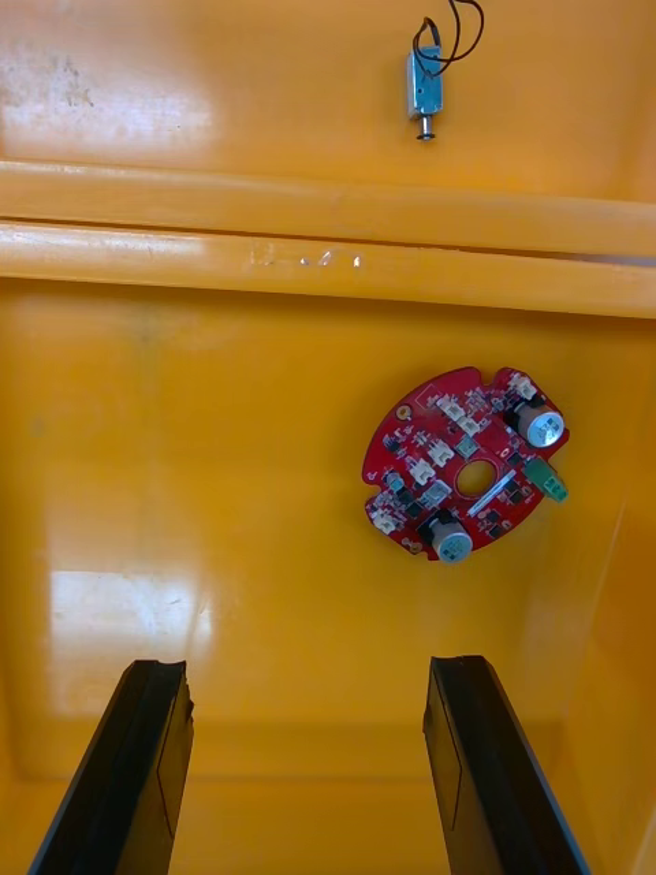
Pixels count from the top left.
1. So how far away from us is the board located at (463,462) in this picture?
I'd say 23 cm.
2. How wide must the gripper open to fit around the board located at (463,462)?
9 cm or so.
